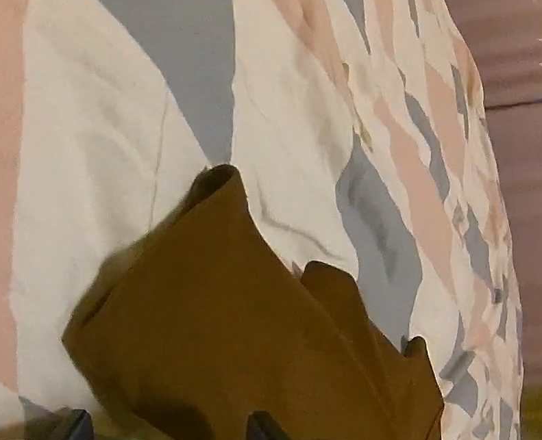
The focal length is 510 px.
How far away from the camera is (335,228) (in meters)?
0.298

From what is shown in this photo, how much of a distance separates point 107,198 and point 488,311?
73.0 cm

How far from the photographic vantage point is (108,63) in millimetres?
151

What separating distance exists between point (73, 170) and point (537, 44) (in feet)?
5.172

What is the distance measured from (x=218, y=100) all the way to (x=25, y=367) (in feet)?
0.436

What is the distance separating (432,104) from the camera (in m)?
0.628

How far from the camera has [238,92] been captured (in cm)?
21.9

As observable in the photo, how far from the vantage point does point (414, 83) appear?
22.04 inches

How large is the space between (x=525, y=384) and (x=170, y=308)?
1993 mm

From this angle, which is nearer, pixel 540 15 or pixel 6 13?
pixel 6 13

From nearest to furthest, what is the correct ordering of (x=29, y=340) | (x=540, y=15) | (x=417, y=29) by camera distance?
(x=29, y=340)
(x=417, y=29)
(x=540, y=15)

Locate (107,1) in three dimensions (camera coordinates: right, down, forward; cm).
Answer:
(-5.1, -7.5, 15.3)

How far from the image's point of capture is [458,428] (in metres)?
0.557

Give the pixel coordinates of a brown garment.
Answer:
[231,335]

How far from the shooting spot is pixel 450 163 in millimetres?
672

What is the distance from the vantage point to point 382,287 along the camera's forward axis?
35.7 centimetres

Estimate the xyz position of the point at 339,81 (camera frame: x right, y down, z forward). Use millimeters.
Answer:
(48, -94, 335)

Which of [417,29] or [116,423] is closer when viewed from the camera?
[116,423]
